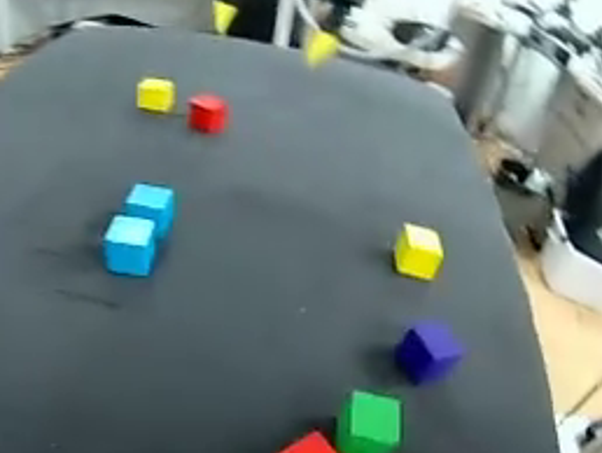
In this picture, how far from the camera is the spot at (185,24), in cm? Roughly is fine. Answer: 320 centimeters
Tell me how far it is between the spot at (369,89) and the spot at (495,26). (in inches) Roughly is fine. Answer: 86 inches
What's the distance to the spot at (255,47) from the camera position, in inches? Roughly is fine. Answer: 33 inches
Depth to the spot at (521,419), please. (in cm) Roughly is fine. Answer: 33 centimeters
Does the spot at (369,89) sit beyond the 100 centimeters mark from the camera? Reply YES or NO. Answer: NO
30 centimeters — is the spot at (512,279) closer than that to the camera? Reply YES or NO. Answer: NO
